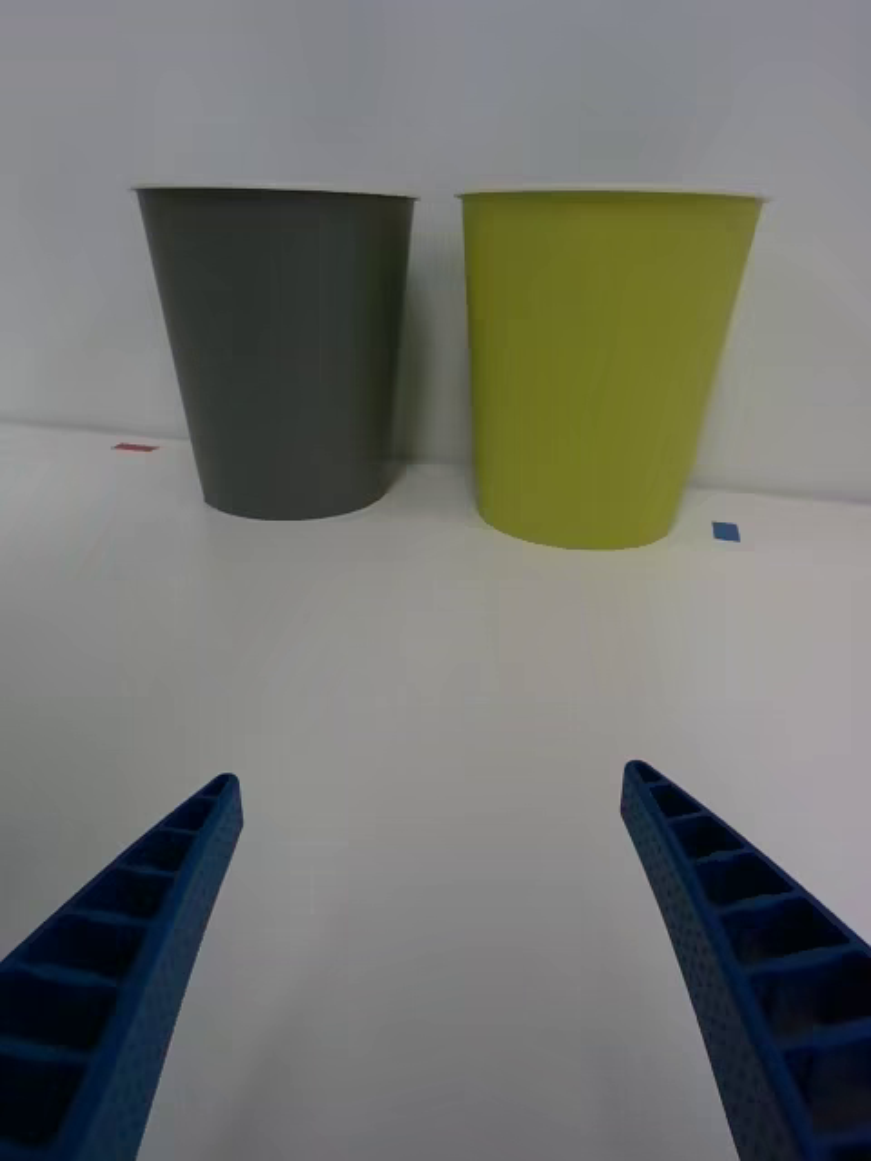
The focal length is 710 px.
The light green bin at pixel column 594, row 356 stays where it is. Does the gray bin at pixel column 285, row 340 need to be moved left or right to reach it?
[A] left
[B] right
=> [B] right
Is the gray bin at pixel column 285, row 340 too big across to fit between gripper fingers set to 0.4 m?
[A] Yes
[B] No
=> [B] No
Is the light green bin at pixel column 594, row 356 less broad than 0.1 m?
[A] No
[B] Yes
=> [A] No
